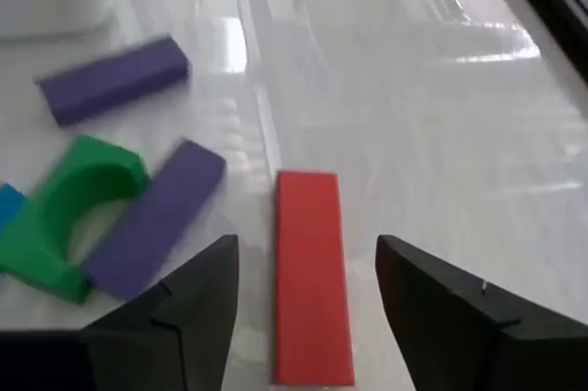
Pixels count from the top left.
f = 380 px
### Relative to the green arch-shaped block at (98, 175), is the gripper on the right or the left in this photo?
right

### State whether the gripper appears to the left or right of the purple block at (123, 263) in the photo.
right

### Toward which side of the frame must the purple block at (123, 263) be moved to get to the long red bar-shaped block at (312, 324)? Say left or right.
right

